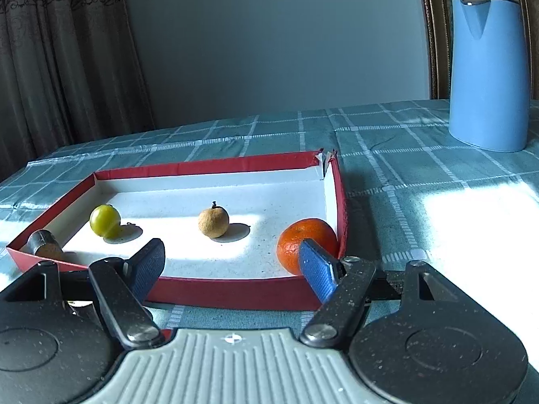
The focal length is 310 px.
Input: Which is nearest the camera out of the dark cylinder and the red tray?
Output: the red tray
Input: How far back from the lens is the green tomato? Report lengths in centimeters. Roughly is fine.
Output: 29 cm
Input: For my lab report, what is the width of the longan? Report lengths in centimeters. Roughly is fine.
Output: 3 cm
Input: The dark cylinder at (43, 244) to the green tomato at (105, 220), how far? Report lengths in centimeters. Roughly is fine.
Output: 7 cm
